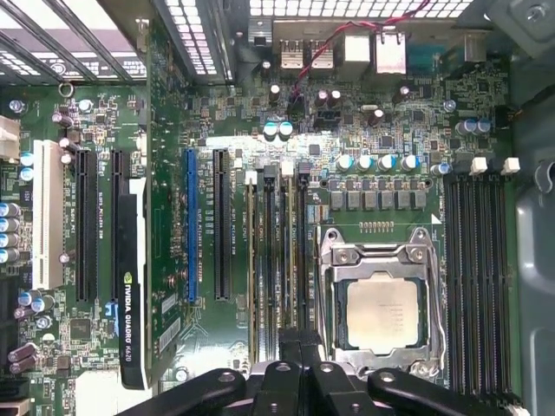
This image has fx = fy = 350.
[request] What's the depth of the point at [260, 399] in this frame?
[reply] I'd estimate 9.3cm.
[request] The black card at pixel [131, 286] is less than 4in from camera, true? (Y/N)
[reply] N.
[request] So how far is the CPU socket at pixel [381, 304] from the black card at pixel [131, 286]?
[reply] Just about 14.1cm.
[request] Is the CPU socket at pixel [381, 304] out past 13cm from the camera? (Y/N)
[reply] Y.
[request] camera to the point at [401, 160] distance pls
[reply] About 21.7cm.
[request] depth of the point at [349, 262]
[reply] Looks like 20.9cm.
